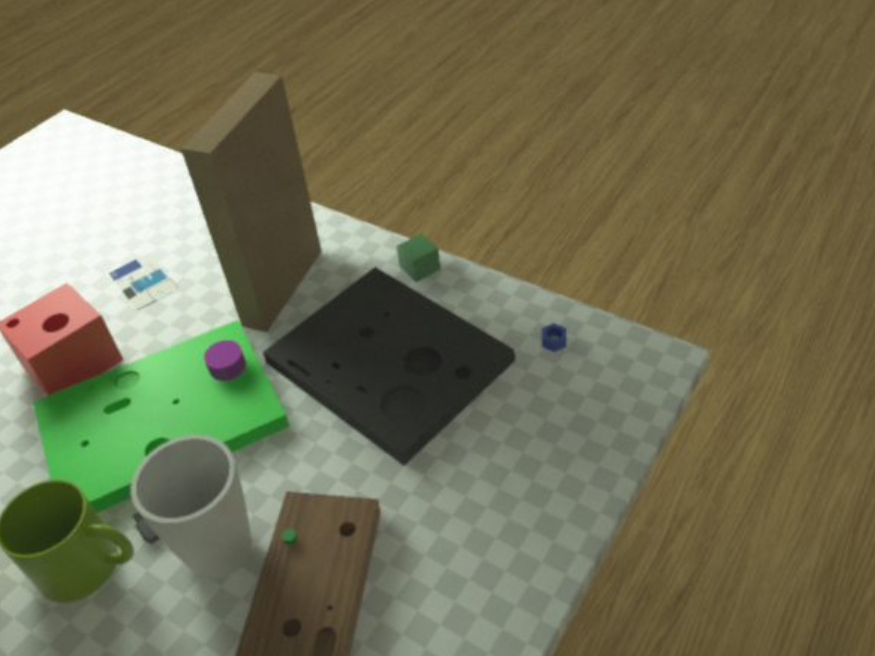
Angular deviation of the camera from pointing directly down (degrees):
43
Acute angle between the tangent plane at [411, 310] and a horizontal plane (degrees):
0
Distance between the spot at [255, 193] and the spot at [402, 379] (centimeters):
24
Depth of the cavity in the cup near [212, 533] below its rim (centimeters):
11
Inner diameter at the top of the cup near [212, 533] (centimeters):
7
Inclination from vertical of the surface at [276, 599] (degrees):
90
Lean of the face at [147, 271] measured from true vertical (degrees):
90
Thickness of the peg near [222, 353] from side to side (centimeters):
4
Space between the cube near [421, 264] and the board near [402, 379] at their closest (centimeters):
2
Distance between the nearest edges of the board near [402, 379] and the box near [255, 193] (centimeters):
3
